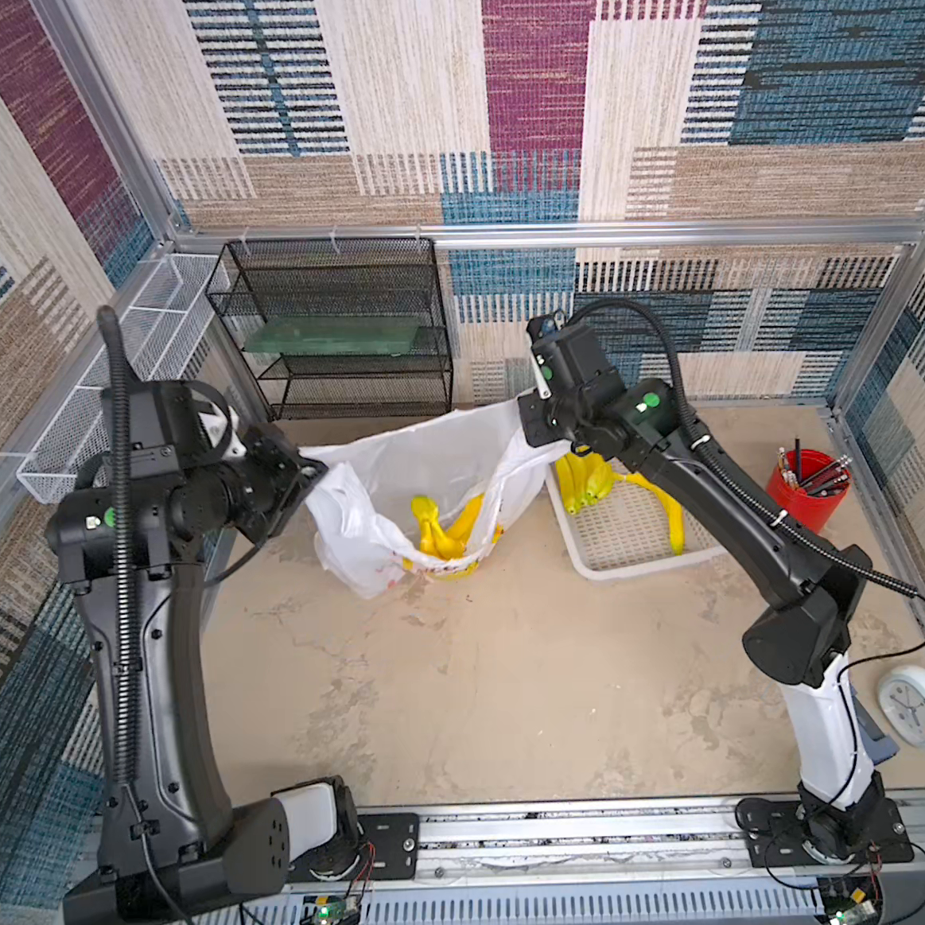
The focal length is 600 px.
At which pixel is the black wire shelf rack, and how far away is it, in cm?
(363, 320), 110.1 cm
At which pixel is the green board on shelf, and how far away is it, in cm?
(276, 335), 100.5 cm
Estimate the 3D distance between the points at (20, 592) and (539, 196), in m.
0.85
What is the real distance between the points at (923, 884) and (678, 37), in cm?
107.8
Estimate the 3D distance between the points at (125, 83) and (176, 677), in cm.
81.8
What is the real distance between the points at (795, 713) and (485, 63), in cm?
85.4
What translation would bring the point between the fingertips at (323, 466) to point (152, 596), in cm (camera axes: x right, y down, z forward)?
-1.5, 8.2, -27.2
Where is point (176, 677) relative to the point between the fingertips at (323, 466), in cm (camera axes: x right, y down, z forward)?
-0.3, 13.5, -26.7
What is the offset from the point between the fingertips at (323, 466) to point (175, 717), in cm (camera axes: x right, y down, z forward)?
0.1, 15.8, -27.5
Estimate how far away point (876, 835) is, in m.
0.75
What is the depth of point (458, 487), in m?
1.02
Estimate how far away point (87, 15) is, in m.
0.74
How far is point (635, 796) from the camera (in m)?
0.79
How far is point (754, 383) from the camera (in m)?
1.25
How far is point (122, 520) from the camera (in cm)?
39.0
